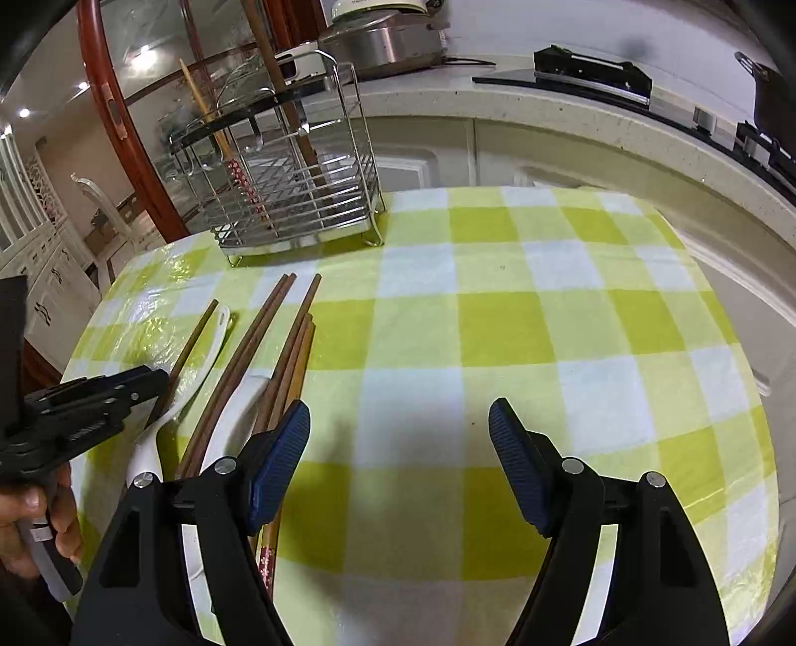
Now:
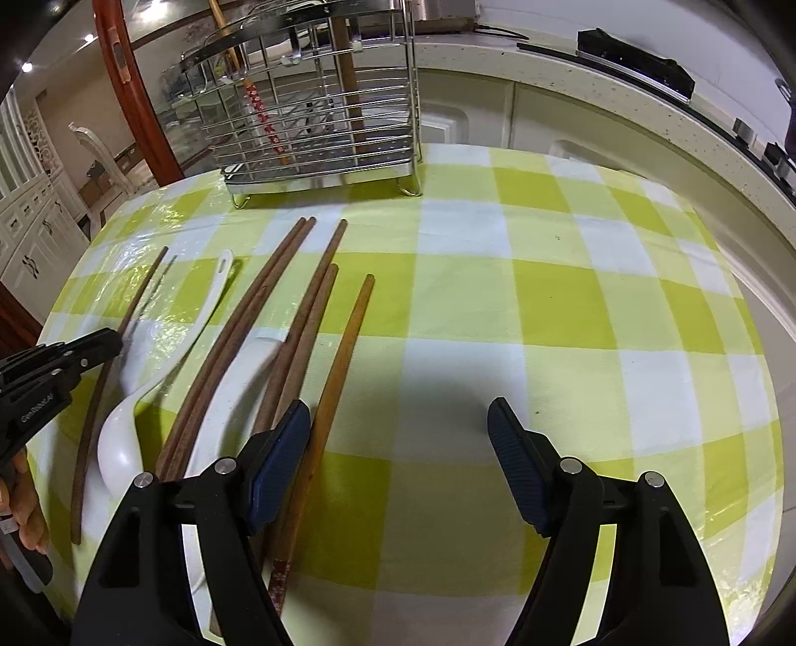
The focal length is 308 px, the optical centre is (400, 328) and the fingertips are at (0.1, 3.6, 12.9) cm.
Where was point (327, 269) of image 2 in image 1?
[304, 317]
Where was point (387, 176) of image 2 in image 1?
[352, 232]
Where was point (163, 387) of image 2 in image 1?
[178, 418]
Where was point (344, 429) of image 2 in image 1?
[318, 444]
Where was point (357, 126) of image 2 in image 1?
[322, 193]
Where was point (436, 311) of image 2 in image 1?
[391, 345]
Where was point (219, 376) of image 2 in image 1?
[222, 407]
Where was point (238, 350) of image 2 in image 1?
[237, 386]
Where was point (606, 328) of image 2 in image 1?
[545, 344]
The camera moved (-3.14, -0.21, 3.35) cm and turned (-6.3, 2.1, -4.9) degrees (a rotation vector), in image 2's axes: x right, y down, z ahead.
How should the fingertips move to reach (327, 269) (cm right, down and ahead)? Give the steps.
Same point in image 1: (304, 317)
Lens distortion: small
With the camera's turn undone = (304, 317) rotated by (6.3, -2.1, 4.9) degrees = (293, 274)
Disparity in x = 293 − 327 = -34 px
Pixels from centre = 293 − 400 = -107 px
Depth = (focal length × move right − pixels from centre × move ahead) ÷ disparity = (308 × (-3.14) − (-107) × 3.35) ÷ (-34) = (-967.12 − (-358.45)) ÷ (-34) = -608.67 ÷ (-34) = 17.9 cm
Right of the camera ≈ -4.4 cm
Down from the camera ≈ -3.6 cm
Offset = (right, down, depth) − fingertips = (-4.4, -3.6, 17.9) − (0.1, 3.6, 12.9) = (-4.5, -7.2, 5.0) cm
Between the fingers? no
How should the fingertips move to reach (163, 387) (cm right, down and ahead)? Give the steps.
Same point in image 1: (178, 418)
Lens distortion: too large to triangulate
Estimated depth ≈ 14.0 cm
Right of the camera ≈ -14.1 cm
Down from the camera ≈ 3.5 cm
Offset = (right, down, depth) − fingertips = (-14.1, 3.5, 14.0) − (0.1, 3.6, 12.9) = (-14.2, -0.1, 1.1) cm
Between the fingers? no
